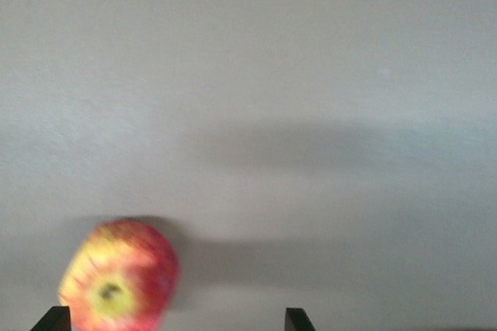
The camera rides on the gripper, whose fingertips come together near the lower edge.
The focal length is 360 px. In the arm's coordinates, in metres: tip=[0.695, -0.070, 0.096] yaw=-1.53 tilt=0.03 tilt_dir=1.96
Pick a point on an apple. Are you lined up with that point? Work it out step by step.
Apple: pixel (121, 281)
Spot straight below the gripper: (190, 262)
Error right in the picture ≈ -0.035 m
Error up in the picture ≈ 0.008 m, ignoring height (the point only appears below the landing spot because of the viewpoint)
Picture right, in the arm's axes = (cos(yaw), sin(yaw)) = (cos(-1.53), sin(-1.53)) = (0.041, -0.999)
Picture up, in the arm's axes = (-sin(yaw), cos(yaw)) = (0.999, 0.041)
Move = error right · picture right + error up · picture up = -0.035 · (0.041, -0.999) + 0.008 · (0.999, 0.041) = (0.007, 0.035) m
New position = tip + move = (0.695, -0.070) + (0.007, 0.035) = (0.702, -0.035) m
Length of the move = √(0.007² + 0.035²) = 0.036 m
Lined up (within 0.02 m)? 0.036 ≥ 0.02, so no
